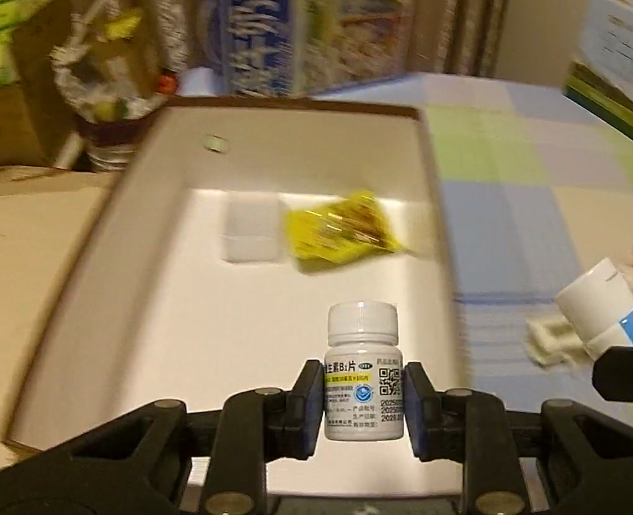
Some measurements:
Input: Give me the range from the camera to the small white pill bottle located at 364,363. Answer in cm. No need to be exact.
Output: I'd say 13 cm.
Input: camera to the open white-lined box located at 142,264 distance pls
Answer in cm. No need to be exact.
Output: Close to 39 cm.
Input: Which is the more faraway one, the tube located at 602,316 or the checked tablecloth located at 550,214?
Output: Probably the checked tablecloth.
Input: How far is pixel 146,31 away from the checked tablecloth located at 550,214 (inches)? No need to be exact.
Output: 41 in
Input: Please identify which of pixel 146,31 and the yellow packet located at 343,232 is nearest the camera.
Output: The yellow packet located at 343,232 is the nearer one.
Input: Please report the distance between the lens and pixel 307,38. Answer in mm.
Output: Around 556 mm.
